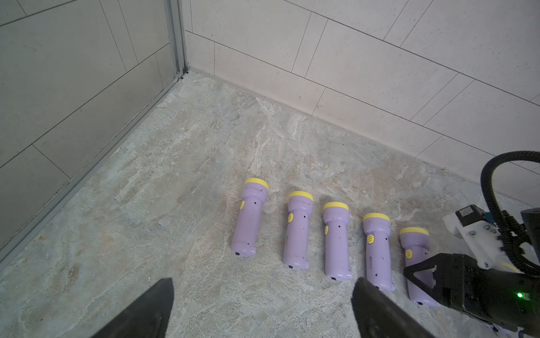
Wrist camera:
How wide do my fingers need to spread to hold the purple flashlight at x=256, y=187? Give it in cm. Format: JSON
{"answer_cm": 3.4}

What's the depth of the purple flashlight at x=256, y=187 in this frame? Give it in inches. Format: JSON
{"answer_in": 12.6}

